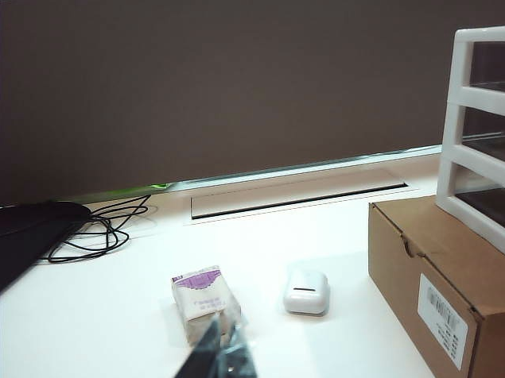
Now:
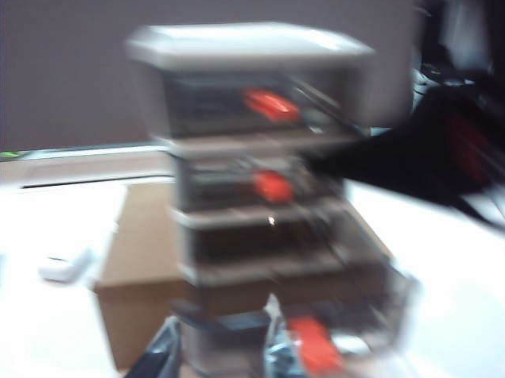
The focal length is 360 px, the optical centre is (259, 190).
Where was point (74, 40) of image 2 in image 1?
[236, 65]
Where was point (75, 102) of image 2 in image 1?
[231, 129]
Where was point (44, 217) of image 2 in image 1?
[235, 247]
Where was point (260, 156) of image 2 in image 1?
out of view
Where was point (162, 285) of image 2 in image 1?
out of view
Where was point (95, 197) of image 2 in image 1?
[269, 223]
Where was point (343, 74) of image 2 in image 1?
out of view
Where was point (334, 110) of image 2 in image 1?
out of view
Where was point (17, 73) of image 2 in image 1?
[180, 103]
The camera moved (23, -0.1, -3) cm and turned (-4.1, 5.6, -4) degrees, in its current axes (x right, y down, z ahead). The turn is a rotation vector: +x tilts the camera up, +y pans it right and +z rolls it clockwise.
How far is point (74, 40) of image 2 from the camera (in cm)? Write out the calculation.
Same point in image 1: (236, 65)
Lens distortion: small
With the camera's turn undone = (236, 65) rotated by (4.1, -5.6, 4) degrees = (209, 31)
Shift in x = 209 − 74 = 135 px
Pixels from centre = 209 − 259 = -50 px
Depth = (focal length × move right − pixels from centre × move ahead) / shift = (360 × 23 − (-50) × (-3)) / 135 = (8280 − 150) / 135 = 8130 / 135 = 60.2 cm
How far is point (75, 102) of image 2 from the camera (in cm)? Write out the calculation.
Same point in image 1: (231, 129)
Lens distortion: small
With the camera's turn undone = (231, 129) rotated by (4.1, -5.6, 4) degrees = (200, 98)
Shift in x = 200 − 75 = 125 px
Pixels from centre = 200 − 259 = -59 px
Depth = (focal length × move right − pixels from centre × move ahead) / shift = (360 × 23 − (-59) × (-3)) / 125 = (8280 − 177) / 125 = 8103 / 125 = 64.8 cm
